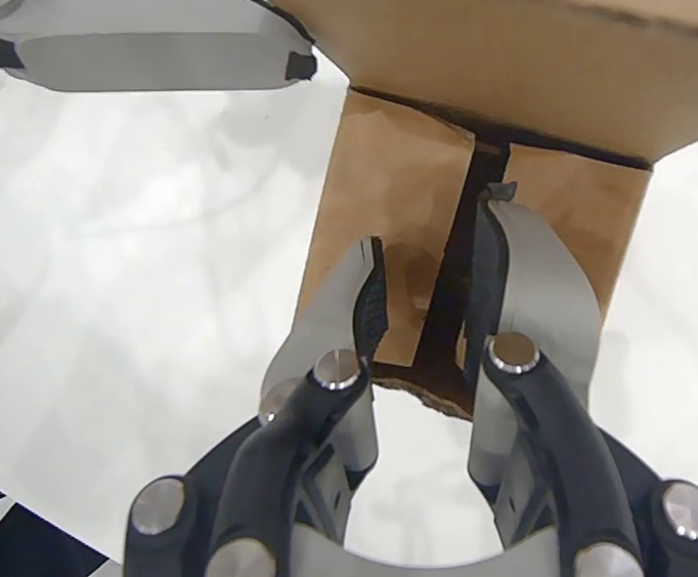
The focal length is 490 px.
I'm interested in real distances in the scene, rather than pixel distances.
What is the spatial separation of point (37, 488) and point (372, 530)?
22.2 cm

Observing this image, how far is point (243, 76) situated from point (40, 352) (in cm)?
28.2

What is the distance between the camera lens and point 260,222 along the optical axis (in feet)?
0.80

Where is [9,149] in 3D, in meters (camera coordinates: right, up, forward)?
(-0.188, 0.078, 0.293)

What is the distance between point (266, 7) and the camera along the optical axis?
0.09 meters

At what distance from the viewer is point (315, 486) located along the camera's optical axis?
0.261 feet

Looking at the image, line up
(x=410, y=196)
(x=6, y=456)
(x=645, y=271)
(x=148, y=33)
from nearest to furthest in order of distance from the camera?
(x=148, y=33)
(x=410, y=196)
(x=645, y=271)
(x=6, y=456)

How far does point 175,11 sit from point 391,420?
0.641 feet

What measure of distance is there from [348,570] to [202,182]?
0.22 metres

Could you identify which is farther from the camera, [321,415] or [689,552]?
[321,415]

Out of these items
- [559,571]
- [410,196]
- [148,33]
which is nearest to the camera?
[559,571]

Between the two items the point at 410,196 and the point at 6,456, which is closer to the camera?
the point at 410,196

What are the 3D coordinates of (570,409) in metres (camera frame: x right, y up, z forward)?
(0.034, -0.019, 0.074)

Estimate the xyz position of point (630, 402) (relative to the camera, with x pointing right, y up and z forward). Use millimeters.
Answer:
(115, -49, 192)

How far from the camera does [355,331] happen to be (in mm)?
102

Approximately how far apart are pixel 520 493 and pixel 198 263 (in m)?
0.21

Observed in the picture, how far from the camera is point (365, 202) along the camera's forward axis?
0.448 ft

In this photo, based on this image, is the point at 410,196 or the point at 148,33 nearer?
the point at 148,33

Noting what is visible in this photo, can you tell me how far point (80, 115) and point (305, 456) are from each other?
0.26m

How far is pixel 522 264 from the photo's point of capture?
0.313 feet

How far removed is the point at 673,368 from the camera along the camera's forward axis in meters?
0.18

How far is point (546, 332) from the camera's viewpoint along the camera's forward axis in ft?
0.30

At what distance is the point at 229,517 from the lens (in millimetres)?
70
